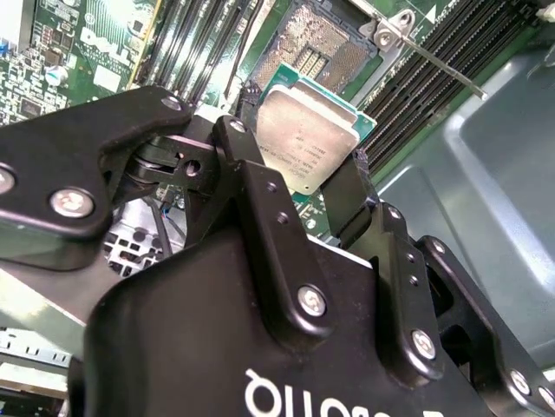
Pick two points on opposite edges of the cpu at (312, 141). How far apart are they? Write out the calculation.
Physical size ≈ 4.5 cm
Opposite edges: (258, 105), (343, 162)
Size in pixels = √((343 − 258)² + (162 − 105)²) = 102 px
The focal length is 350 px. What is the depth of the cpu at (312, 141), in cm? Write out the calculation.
Depth = focal length × physical size / size in pixels = 350 × 4.5 / 102 = 15.4 cm
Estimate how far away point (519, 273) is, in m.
0.14
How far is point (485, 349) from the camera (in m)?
0.10
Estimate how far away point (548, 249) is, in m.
0.14
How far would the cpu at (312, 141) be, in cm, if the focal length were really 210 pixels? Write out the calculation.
Depth = focal length × physical size / size in pixels = 210 × 4.5 / 102 = 9.3 cm
